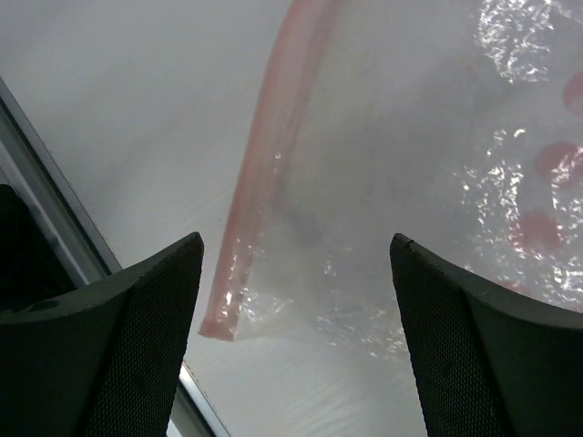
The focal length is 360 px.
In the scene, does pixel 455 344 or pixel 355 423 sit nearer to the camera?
pixel 455 344

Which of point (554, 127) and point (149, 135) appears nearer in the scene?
point (554, 127)

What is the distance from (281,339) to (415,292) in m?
0.130

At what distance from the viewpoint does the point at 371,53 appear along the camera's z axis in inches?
8.92

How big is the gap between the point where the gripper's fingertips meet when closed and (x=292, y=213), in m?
0.083

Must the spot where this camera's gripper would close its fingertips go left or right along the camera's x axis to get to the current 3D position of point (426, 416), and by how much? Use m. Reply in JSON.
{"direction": "right", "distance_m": 0.043}

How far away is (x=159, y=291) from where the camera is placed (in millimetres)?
106

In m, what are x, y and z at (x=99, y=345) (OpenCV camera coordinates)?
(-0.041, 0.027, 0.074)

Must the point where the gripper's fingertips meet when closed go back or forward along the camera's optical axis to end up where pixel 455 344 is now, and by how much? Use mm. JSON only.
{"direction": "back", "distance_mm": 62}

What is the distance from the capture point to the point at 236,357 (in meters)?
0.232

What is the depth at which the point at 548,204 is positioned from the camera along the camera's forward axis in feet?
0.663

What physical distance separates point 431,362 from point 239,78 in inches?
8.33

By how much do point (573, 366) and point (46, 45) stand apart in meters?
0.359

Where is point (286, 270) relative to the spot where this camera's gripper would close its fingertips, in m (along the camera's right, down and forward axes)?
(-0.003, 0.018, 0.079)

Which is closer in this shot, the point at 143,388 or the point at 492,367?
the point at 492,367

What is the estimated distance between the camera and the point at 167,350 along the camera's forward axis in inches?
4.38

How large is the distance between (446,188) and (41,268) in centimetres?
28.2

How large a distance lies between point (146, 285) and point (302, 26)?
0.682ft

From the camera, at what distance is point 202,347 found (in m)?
0.237

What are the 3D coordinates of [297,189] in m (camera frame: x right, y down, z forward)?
(0.003, -0.018, 0.230)

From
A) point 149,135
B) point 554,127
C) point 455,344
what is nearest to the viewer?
point 455,344

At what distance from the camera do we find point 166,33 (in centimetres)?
25.3

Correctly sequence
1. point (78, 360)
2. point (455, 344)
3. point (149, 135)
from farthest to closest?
point (149, 135) > point (455, 344) > point (78, 360)

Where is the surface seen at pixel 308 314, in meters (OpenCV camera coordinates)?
(0.010, 0.062, 0.225)

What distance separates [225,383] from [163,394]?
0.136 metres

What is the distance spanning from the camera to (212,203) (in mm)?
240

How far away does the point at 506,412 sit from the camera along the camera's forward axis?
6.7 cm
